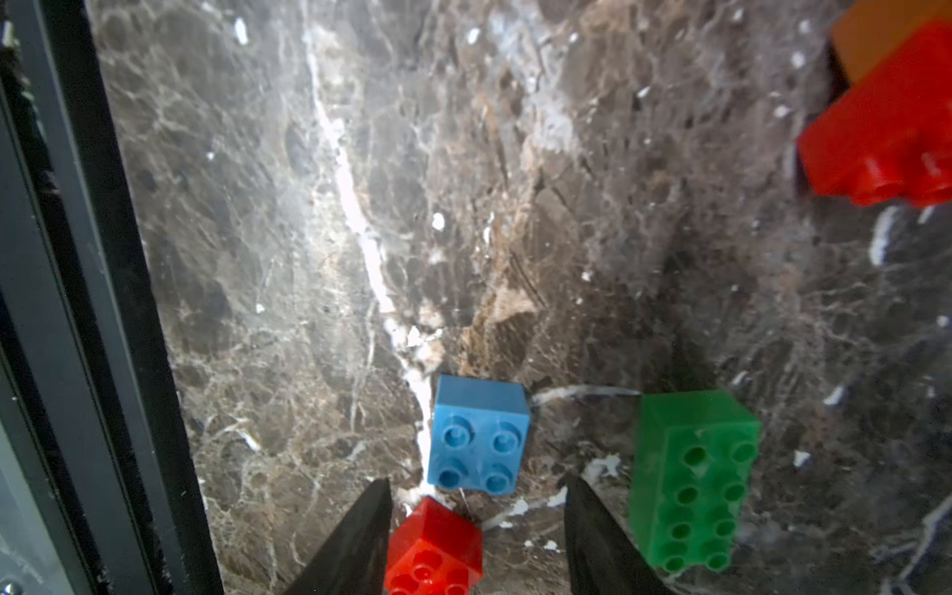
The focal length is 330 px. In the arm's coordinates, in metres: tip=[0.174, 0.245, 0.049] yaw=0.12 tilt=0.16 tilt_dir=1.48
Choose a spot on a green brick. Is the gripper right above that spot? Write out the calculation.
Green brick: pixel (699, 432)
Where the gripper would land: (471, 446)
Gap right in the image ≈ 0.076 m
Gap up in the image ≈ 0.006 m
Image right, in the arm's axes = (cos(yaw), sin(yaw)) = (cos(0.12), sin(0.12)) = (0.993, 0.120)
Image up, in the arm's axes = (-sin(yaw), cos(yaw)) = (-0.120, 0.993)
Move = gap right · image right + gap up · image up = 0.076 · (0.993, 0.120) + 0.006 · (-0.120, 0.993) = (0.075, 0.015) m
Target = tip + move = (0.174, 0.245) + (0.075, 0.015) = (0.249, 0.260) m
Length of the move = √(0.075² + 0.015²) = 0.076 m
Lined up (within 0.02 m)? 0.076 ≥ 0.02, so no
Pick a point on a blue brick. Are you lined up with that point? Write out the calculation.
Blue brick: pixel (481, 412)
Where the gripper would land: (471, 446)
Gap right in the image ≈ 0.003 m
Gap up in the image ≈ 0.012 m
Image right, in the arm's axes = (cos(yaw), sin(yaw)) = (cos(0.12), sin(0.12)) = (0.993, 0.120)
Image up, in the arm's axes = (-sin(yaw), cos(yaw)) = (-0.120, 0.993)
Move = gap right · image right + gap up · image up = 0.003 · (0.993, 0.120) + 0.012 · (-0.120, 0.993) = (0.002, 0.012) m
Target = tip + move = (0.174, 0.245) + (0.002, 0.012) = (0.176, 0.257) m
Length of the move = √(0.002² + 0.012²) = 0.012 m
Lined up (within 0.02 m)? 0.012 < 0.02, so yes
